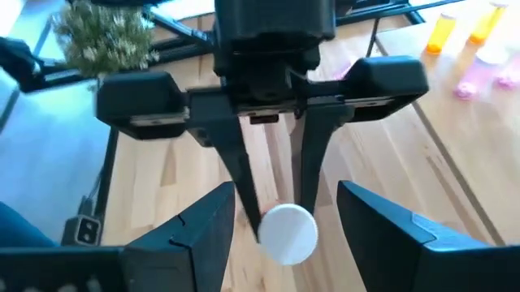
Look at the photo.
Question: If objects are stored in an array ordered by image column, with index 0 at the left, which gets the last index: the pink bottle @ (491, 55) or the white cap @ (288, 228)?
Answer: the pink bottle

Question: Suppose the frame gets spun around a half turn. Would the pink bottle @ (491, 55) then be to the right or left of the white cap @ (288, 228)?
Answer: left

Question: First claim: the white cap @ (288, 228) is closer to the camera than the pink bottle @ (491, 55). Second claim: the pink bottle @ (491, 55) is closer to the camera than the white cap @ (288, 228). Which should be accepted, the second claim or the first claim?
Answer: the first claim

